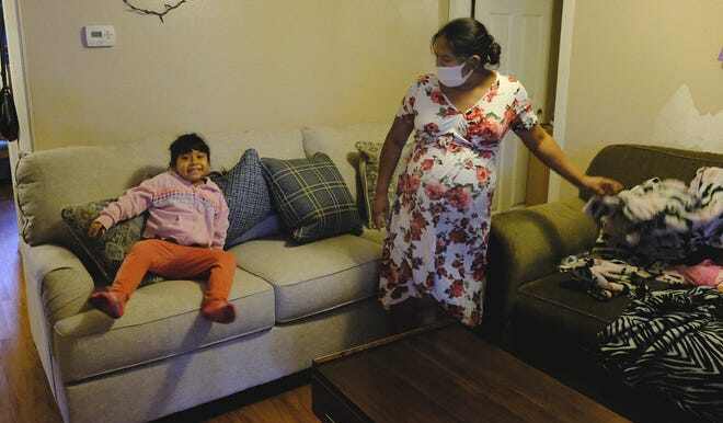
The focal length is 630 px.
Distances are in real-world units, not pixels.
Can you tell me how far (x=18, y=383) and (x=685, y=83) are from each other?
3.07 m

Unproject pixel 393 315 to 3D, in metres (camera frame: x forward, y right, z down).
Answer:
(2.41, 0.12, 0.40)

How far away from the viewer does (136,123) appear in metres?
2.89

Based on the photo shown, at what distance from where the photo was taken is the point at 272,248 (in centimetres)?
254

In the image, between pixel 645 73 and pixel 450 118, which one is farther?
pixel 645 73

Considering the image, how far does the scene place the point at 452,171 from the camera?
2.10 m

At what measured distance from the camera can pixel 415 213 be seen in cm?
216

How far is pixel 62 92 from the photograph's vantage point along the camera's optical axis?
8.83ft

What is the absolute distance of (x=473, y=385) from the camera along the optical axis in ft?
5.44

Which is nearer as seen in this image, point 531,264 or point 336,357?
point 336,357

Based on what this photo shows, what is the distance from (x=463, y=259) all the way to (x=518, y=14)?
8.32ft

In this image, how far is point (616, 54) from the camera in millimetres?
3057

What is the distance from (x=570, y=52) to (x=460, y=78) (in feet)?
4.70

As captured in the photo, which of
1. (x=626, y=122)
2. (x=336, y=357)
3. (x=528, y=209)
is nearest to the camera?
(x=336, y=357)

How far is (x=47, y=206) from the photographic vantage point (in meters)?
2.27

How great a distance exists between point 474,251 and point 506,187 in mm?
2323

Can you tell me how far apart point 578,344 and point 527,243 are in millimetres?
418

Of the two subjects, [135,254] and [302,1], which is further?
[302,1]

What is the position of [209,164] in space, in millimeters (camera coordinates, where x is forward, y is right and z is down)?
(2551, -618, -190)

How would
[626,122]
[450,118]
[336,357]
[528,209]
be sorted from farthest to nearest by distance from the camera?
1. [626,122]
2. [528,209]
3. [450,118]
4. [336,357]

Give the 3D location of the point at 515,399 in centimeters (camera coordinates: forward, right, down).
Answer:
(159, 39, 48)

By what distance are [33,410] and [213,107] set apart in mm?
1543

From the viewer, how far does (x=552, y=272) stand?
2.37m
